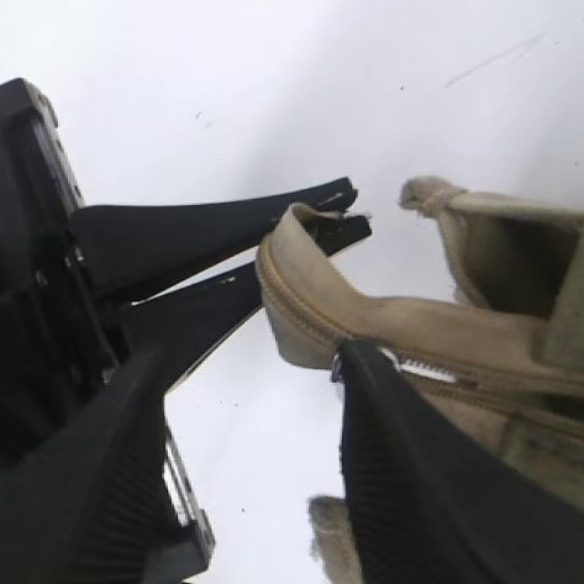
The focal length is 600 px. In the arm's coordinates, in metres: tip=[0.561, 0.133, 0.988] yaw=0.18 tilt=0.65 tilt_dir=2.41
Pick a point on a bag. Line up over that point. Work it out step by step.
Bag: at (504, 348)
Going straight down, the gripper lands at: (294, 378)
Offset right in the image ~ 0.046 m
Offset up in the image ~ 0.009 m
Image right, in the arm's axes = (cos(yaw), sin(yaw)) = (cos(0.18), sin(0.18)) = (0.984, 0.179)
Image up, in the arm's axes = (-sin(yaw), cos(yaw)) = (-0.179, 0.984)
Move = offset right * image right + offset up * image up = 0.046 * (0.984, 0.179) + 0.009 * (-0.179, 0.984) = (0.044, 0.017) m
New position = tip + move = (0.561, 0.133) + (0.044, 0.017) = (0.605, 0.150) m
Distance to move = sqrt(0.044**2 + 0.017**2) = 0.047 m
Lined up before the move (within 0.02 m)? 0.047 >= 0.02, so no
